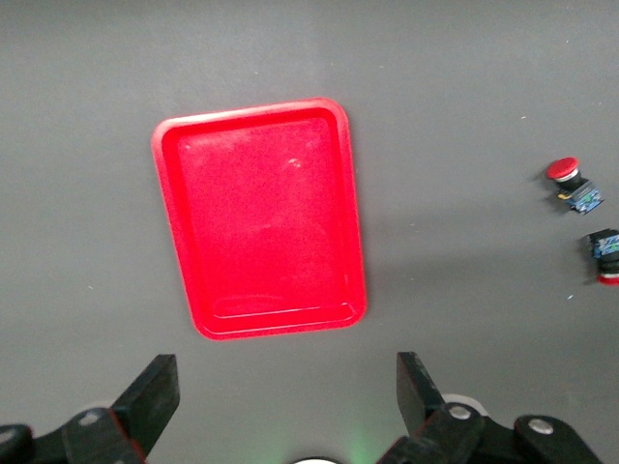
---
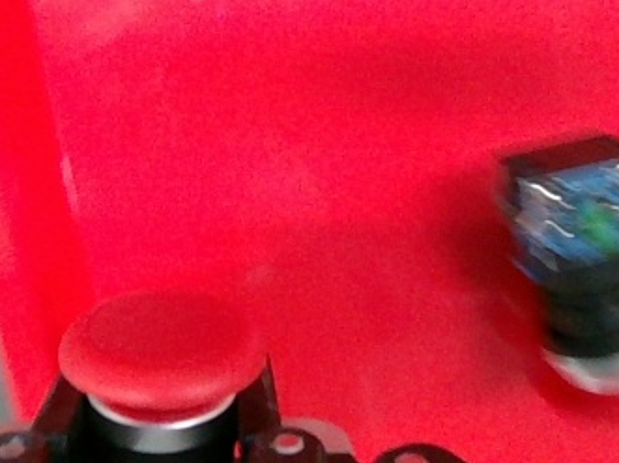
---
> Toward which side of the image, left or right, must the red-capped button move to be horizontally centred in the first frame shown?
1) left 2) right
1)
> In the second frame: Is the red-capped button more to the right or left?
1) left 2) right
1)
